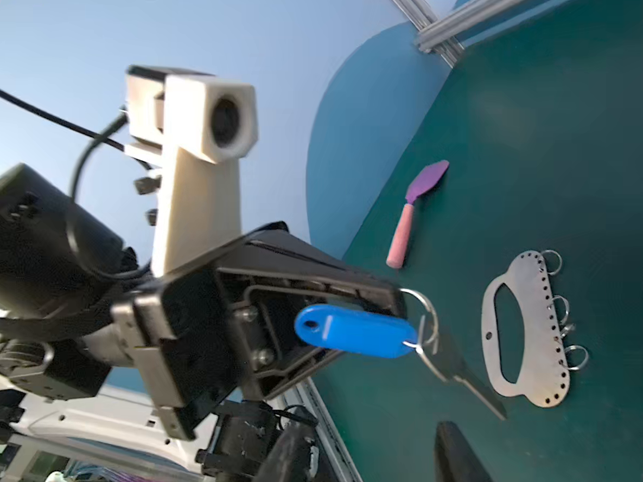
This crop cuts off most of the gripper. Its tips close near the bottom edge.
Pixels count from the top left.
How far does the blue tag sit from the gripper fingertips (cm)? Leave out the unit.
4.7
